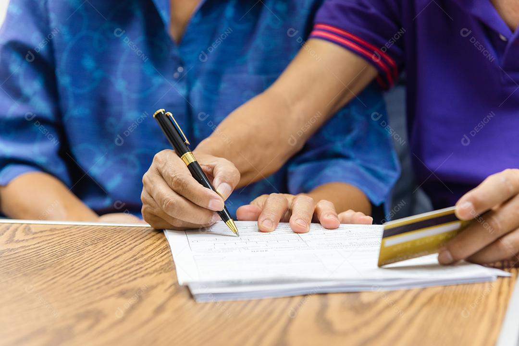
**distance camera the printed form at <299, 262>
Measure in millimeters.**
601 millimeters

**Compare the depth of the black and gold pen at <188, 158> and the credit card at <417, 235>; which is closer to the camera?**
the credit card

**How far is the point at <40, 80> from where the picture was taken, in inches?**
38.7 inches

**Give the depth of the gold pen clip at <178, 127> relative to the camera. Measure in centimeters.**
73.3 centimeters

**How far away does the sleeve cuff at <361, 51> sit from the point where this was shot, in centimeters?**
96.9 centimeters

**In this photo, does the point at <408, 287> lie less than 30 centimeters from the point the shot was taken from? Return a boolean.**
false

